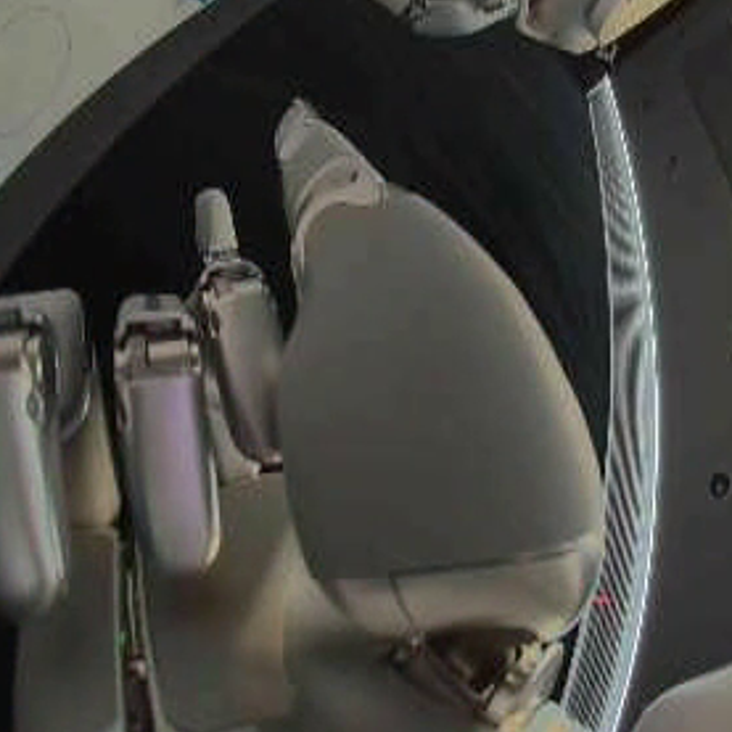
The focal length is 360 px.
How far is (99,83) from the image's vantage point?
0.170 m

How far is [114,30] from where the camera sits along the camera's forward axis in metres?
0.148

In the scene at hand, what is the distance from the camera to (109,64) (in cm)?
16.7

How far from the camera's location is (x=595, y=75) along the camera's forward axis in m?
2.051

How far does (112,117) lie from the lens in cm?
23.1

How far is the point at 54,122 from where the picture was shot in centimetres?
15.0

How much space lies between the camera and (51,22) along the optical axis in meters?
0.097
